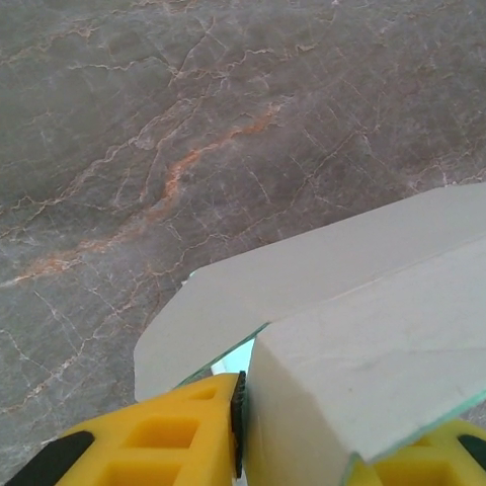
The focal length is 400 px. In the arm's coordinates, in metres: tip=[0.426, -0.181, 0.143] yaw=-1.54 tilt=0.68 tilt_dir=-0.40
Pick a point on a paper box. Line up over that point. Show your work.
Paper box: at (406, 335)
Where the gripper would land: (202, 344)
Error right in the picture ≈ 0.013 m
Error up in the picture ≈ 0.015 m
Picture right, in the arm's axes = (cos(yaw), sin(yaw)) = (cos(-1.54), sin(-1.54)) = (0.031, -1.000)
Picture up, in the arm's axes = (-sin(yaw), cos(yaw)) = (1.000, 0.031)
Move = error right × picture right + error up × picture up = 0.013 × (0.031, -1.000) + 0.015 × (1.000, 0.031) = (0.015, -0.013) m
Goal = tip + move = (0.426, -0.181) + (0.015, -0.013) = (0.441, -0.194) m
Length of the move = √(0.015² + (-0.013)²) = 0.01985 m
Lined up before moving (within 0.02 m)? 0.01985 < 0.02, so yes
